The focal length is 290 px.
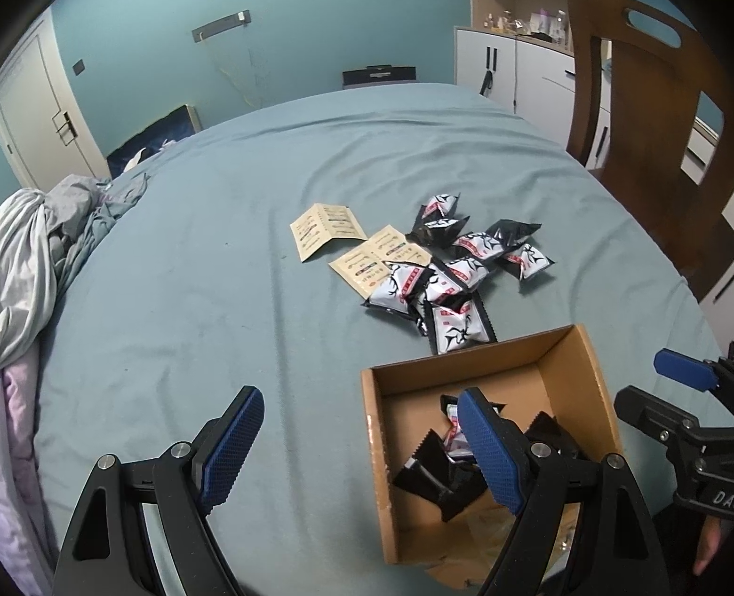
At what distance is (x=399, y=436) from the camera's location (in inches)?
8.96

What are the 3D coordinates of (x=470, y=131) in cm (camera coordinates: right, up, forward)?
(23.0, 37.4, 54.5)

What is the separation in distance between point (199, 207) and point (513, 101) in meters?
1.506

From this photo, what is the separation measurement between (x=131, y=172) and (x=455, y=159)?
3.478 feet

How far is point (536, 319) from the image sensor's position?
27.6cm

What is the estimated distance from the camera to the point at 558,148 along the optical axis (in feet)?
1.701

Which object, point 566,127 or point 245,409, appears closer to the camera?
point 245,409

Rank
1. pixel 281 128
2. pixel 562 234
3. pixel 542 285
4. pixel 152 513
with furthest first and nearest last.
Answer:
pixel 281 128 > pixel 562 234 > pixel 542 285 > pixel 152 513

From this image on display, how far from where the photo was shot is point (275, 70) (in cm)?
134.8

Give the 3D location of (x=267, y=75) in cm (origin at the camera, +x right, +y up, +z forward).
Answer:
(-61.7, 141.4, 135.9)

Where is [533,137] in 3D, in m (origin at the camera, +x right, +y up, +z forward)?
(0.399, 0.388, 0.539)

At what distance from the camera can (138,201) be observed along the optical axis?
55.1cm

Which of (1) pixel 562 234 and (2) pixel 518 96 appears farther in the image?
(2) pixel 518 96

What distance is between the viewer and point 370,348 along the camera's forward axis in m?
0.276

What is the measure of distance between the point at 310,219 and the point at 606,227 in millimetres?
481

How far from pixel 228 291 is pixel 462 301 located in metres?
0.271

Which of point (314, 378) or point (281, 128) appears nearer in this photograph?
point (314, 378)

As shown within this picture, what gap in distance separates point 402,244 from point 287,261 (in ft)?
0.471

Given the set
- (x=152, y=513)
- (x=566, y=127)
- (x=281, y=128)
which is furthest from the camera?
(x=566, y=127)

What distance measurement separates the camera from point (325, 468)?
213mm

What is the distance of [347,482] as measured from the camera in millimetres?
205

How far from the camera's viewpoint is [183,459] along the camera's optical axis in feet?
0.203

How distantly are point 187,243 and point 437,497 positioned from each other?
0.481 m
